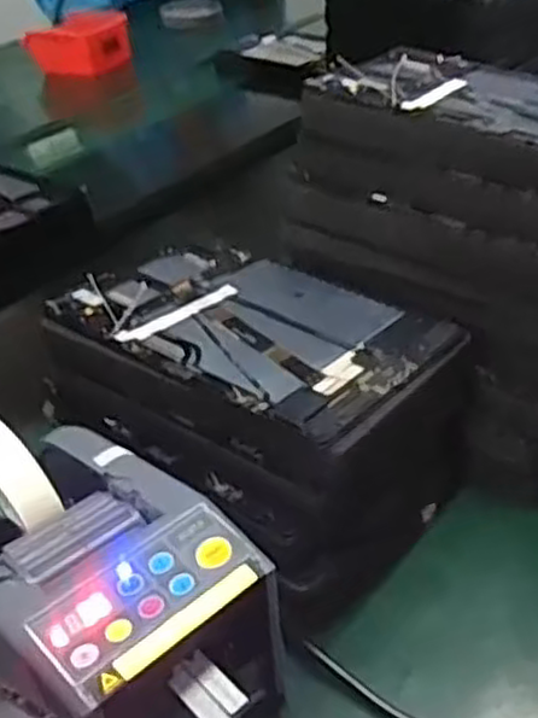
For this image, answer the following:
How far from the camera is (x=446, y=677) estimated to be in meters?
0.44

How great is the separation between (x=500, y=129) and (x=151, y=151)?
1.50 meters

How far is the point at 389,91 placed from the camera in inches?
21.50

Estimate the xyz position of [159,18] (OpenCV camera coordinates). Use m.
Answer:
(-0.195, -0.628, 1.724)

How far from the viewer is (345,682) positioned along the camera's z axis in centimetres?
43.9

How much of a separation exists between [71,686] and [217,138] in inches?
63.53

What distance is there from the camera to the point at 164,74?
1.76m

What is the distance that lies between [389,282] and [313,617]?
0.23 metres

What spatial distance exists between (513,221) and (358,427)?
16.4cm

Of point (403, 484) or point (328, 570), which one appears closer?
point (328, 570)

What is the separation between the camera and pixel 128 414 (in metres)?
0.54

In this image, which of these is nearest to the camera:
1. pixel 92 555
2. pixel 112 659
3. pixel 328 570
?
pixel 112 659

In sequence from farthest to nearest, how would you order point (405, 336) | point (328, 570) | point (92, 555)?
point (405, 336) → point (328, 570) → point (92, 555)

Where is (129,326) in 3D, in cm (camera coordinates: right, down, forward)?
(-8.6, -1.7, 54.1)

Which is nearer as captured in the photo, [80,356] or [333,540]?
[333,540]

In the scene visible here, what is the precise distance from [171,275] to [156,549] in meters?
0.28

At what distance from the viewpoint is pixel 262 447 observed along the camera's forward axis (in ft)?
1.52

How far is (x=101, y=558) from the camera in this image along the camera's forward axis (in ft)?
1.21

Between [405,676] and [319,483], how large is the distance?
12.4 cm

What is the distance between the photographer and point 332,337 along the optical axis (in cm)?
52.0

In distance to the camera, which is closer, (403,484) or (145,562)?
(145,562)

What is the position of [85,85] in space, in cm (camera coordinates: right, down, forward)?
(-29.9, -44.6, 153.0)

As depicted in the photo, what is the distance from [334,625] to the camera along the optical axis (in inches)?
18.31
